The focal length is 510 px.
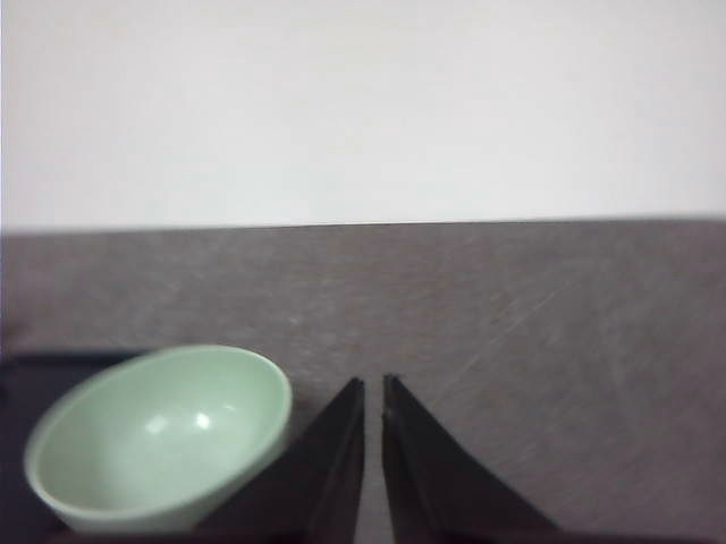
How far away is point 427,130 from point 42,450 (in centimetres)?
55.6

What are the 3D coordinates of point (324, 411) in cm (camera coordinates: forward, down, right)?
(10.6, 2.9, -1.0)

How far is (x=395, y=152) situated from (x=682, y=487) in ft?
1.690

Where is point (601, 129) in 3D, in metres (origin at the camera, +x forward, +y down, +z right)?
(0.665, -0.182, 0.295)

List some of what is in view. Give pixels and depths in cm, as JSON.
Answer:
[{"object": "bowl", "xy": [159, 436], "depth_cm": 34.7}]

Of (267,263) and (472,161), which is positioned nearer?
(267,263)

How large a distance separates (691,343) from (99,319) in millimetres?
535

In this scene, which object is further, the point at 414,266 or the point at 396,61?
the point at 396,61

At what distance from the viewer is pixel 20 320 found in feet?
1.625

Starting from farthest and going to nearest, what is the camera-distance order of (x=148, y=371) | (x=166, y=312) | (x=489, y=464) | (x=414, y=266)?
1. (x=414, y=266)
2. (x=166, y=312)
3. (x=148, y=371)
4. (x=489, y=464)

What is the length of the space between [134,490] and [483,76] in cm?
58.1

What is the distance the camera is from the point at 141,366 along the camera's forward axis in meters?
0.342

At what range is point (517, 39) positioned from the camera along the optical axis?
2.059 feet

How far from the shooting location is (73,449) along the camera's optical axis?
29.4cm

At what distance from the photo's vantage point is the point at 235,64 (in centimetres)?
66.5

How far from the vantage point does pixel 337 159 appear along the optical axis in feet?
2.319

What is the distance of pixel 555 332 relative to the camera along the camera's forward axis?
456 millimetres

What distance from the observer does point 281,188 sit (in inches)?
28.76
